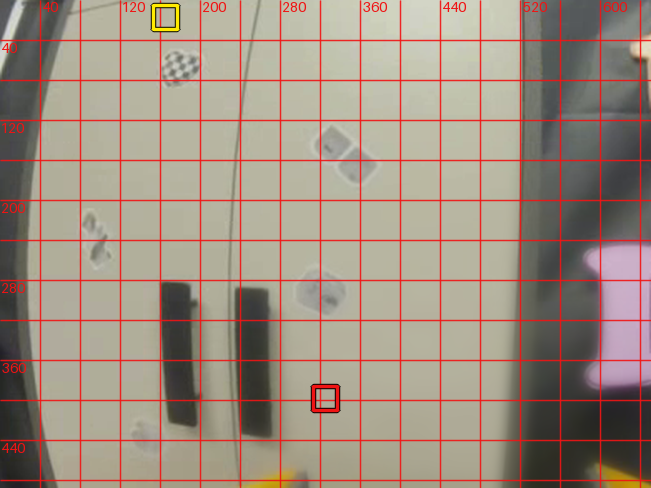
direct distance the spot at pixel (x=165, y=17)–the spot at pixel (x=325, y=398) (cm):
47
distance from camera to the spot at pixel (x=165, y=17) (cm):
51
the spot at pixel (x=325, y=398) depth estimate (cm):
46
